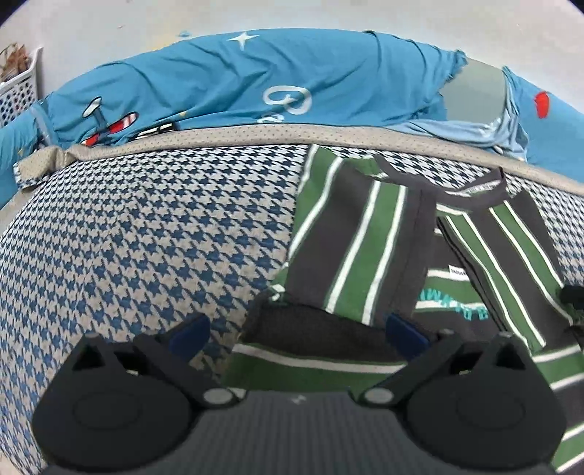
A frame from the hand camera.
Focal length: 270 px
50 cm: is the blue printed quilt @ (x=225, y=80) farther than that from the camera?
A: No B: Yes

A

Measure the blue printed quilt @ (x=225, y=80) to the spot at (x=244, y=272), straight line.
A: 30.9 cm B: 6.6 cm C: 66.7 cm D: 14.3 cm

A

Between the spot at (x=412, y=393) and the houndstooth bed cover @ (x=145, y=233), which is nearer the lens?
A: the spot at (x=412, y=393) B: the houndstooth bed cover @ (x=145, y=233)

A

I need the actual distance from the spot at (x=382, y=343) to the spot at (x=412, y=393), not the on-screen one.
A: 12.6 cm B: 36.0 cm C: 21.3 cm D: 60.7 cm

A

